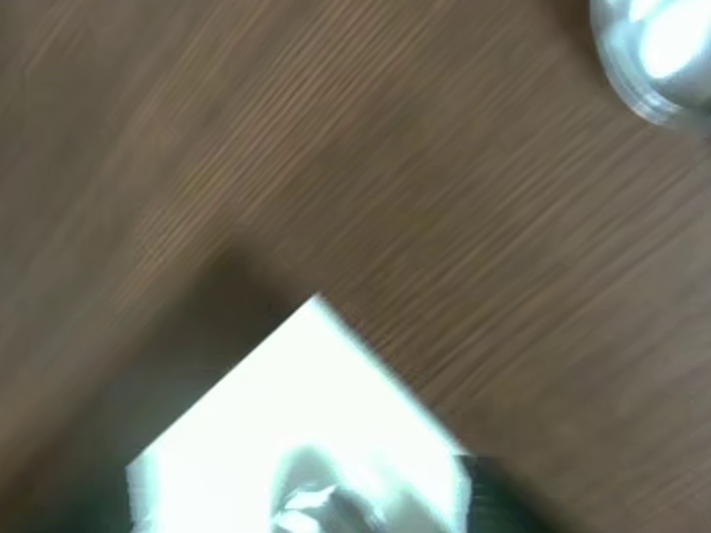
Input: If the gripper visits the metal spoon located at (687, 5) and then comes home, is the homeward part of the trip rightward as seen from the wrist camera?
Output: No.
Input: If the metal spoon located at (687, 5) swapped spots with whatever lies at the centre of the frame, would the centre item head left or right?
Output: Right.
